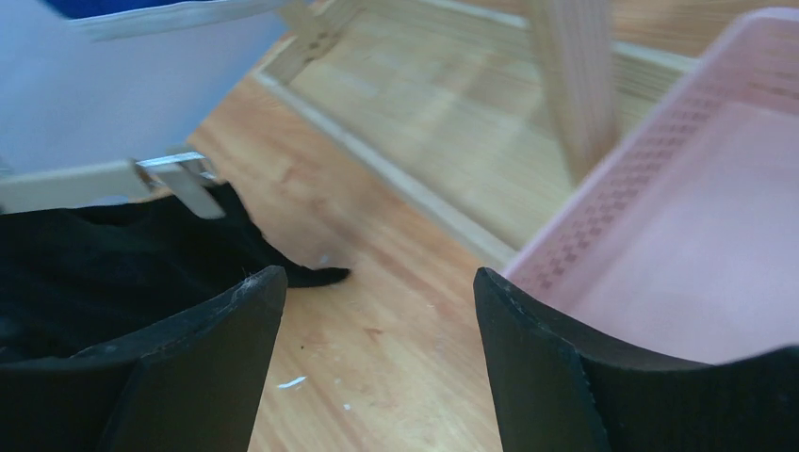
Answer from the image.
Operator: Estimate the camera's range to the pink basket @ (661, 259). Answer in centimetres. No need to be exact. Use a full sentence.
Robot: Looking through the camera, the pink basket is about 31 cm away.
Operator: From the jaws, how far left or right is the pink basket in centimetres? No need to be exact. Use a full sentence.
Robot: The lateral offset of the pink basket from the gripper fingertips is 21 cm right.
